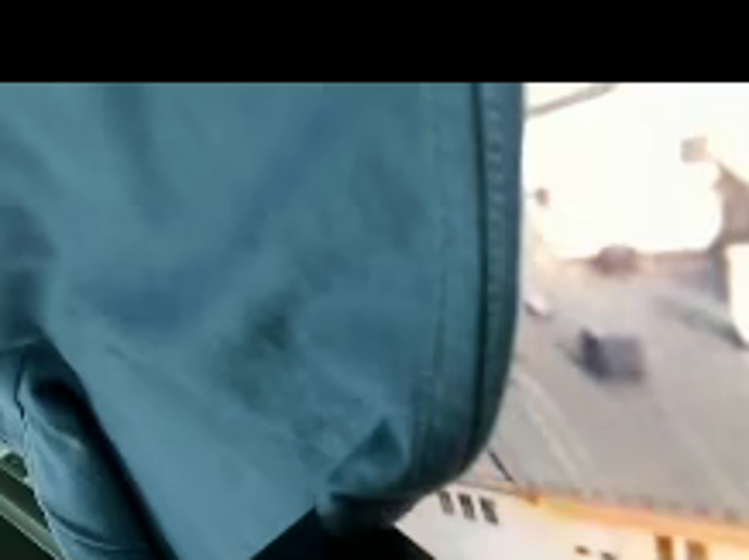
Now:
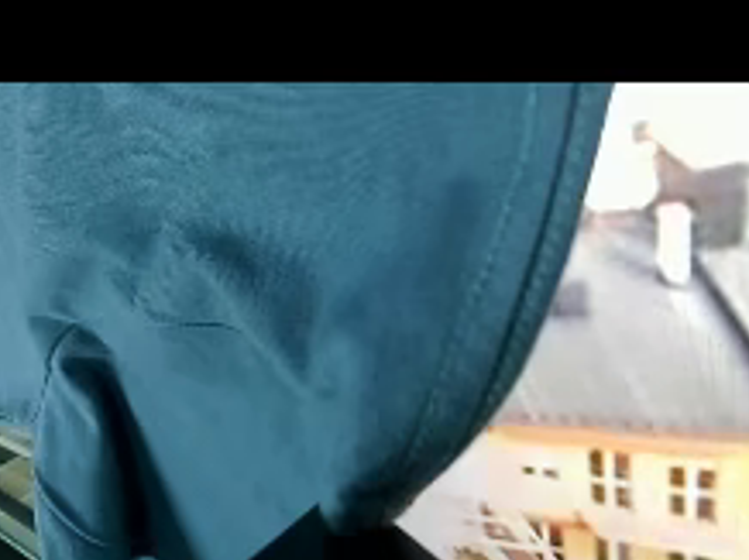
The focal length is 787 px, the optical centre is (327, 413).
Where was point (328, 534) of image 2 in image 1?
on the gripper
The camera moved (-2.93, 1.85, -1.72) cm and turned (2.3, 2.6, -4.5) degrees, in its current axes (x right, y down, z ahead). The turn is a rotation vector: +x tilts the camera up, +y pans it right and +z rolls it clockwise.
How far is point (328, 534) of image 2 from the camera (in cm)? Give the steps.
Same point in image 1: it moves with the camera, so can't triangulate
Estimated depth ~ 14.1 cm
